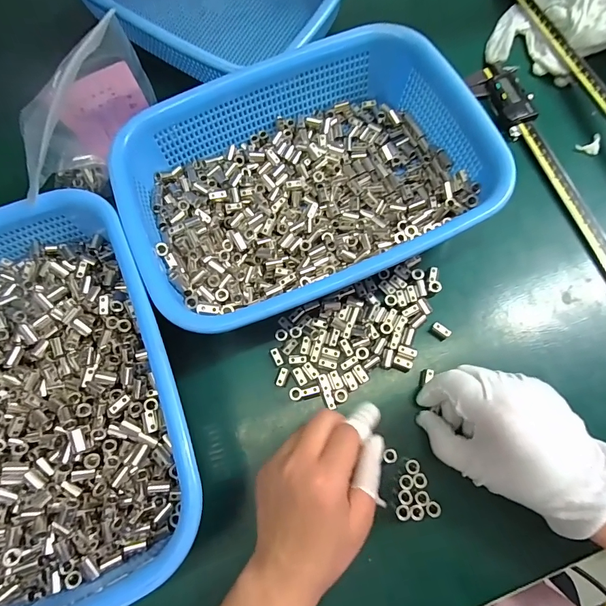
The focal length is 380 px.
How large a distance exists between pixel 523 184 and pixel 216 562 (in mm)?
414

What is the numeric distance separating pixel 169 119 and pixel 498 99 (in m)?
0.317

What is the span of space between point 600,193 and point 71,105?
472mm

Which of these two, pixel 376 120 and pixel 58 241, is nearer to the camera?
pixel 58 241

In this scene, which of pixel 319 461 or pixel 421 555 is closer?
pixel 319 461

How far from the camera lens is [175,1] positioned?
0.414 m

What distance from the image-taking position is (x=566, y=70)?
38.5 cm

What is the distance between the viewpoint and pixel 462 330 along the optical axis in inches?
12.50

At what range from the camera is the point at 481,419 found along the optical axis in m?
0.238

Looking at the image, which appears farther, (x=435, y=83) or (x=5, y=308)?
(x=435, y=83)

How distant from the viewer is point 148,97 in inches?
12.60

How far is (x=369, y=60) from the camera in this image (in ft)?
1.144

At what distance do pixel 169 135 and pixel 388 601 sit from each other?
406mm

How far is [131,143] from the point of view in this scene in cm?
30.9

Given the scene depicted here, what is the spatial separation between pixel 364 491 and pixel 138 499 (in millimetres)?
152

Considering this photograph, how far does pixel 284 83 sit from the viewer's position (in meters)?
0.351

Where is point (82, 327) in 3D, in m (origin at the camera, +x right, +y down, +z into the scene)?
(-0.168, 0.018, 0.290)

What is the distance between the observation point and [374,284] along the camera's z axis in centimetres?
32.8

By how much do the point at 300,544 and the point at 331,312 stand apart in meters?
0.167

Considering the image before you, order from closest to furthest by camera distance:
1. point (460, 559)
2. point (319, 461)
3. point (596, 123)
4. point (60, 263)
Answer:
point (319, 461)
point (460, 559)
point (60, 263)
point (596, 123)

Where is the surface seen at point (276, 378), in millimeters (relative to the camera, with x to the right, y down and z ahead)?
(-22, 61, 309)

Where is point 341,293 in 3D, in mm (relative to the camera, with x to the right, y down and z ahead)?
(33, -8, 327)

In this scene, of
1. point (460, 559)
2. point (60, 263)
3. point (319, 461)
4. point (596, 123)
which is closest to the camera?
point (319, 461)
